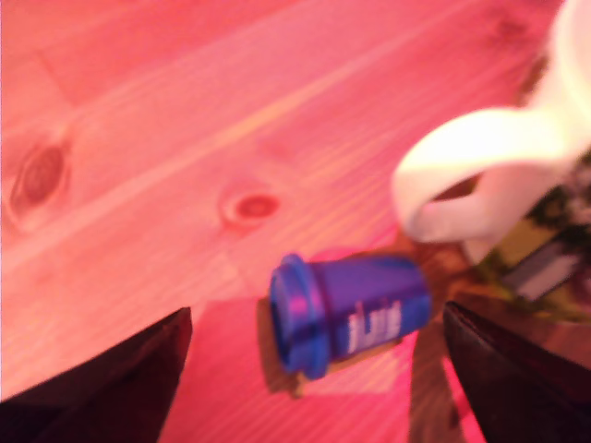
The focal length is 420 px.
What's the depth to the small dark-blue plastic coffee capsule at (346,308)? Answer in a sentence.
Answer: Seen from the camera, the small dark-blue plastic coffee capsule at (346,308) lies at a depth of 11.2 centimetres.
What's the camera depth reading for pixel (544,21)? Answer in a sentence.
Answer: Pixel (544,21) has a depth from the camera of 20.8 centimetres.
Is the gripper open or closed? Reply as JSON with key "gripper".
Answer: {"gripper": "open"}
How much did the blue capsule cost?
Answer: Can't tell from the photo
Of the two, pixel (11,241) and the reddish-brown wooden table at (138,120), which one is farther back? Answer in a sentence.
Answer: Of the pair pixel (11,241) and the reddish-brown wooden table at (138,120), the one farther out is the reddish-brown wooden table at (138,120).
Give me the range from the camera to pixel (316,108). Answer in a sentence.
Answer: The depth at pixel (316,108) is 18.1 centimetres.
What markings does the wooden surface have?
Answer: Dark knots and wood grain
